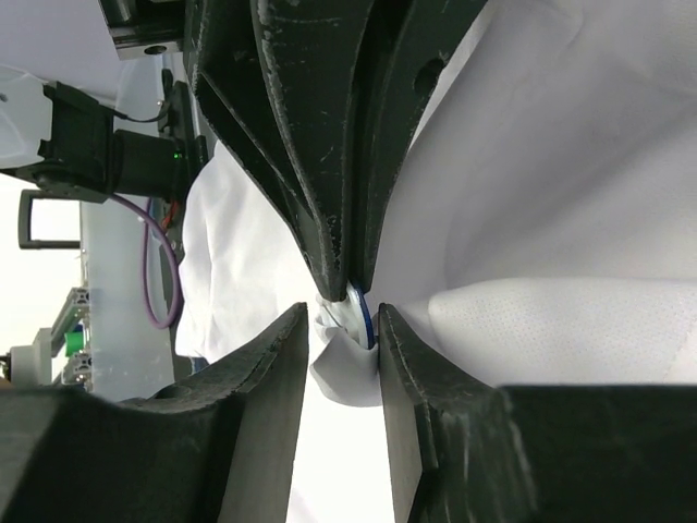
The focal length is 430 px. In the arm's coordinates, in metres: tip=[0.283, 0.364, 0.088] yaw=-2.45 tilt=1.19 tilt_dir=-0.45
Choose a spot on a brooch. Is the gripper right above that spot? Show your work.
Brooch: at (364, 313)
Going straight down, the gripper lands at: (345, 312)
Error right in the image ≈ 0.013 m
Error up in the image ≈ 0.000 m
Image right, in the arm's axes = (cos(yaw), sin(yaw)) = (cos(-2.45), sin(-2.45)) = (-0.770, -0.638)
Image up, in the arm's axes = (-sin(yaw), cos(yaw)) = (0.638, -0.770)
Move = error right × image right + error up × image up = 0.013 × (-0.770, -0.638) + 0.000 × (0.638, -0.770) = (-0.010, -0.008) m
New position = tip + move = (0.283, 0.364) + (-0.010, -0.008) = (0.273, 0.356) m
Distance to move = √((-0.010)² + (-0.008)²) = 0.013 m
Lined up (within 0.02 m)? 0.013 < 0.02, so yes
